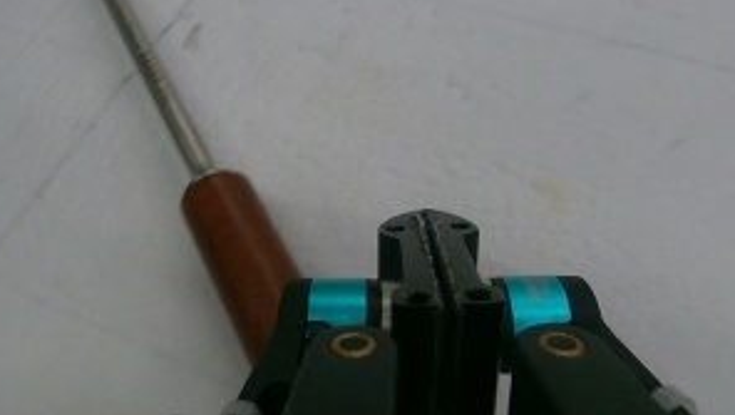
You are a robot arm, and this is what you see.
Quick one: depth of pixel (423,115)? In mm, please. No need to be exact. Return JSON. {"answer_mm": 150}
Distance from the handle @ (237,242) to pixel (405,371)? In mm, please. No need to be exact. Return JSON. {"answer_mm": 58}
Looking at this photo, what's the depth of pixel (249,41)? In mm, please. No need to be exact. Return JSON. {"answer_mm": 168}
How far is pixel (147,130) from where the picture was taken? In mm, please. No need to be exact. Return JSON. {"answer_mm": 153}
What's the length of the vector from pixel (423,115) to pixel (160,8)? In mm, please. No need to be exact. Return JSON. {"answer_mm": 95}
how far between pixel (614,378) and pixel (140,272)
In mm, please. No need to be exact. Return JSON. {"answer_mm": 110}
